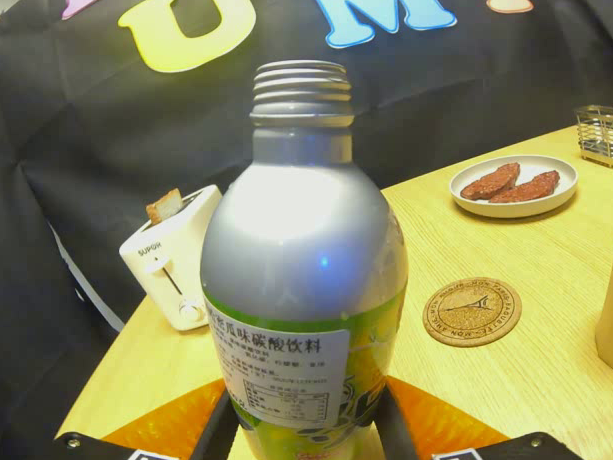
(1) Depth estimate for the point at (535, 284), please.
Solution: Roughly 24.2 cm from the viewpoint.
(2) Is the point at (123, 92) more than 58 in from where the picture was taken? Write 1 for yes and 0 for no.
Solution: 0
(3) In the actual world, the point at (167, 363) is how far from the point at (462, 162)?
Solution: roughly 72.1 cm
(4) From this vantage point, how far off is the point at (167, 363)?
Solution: 33.4 cm from the camera.
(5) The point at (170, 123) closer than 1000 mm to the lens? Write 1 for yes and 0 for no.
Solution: 1
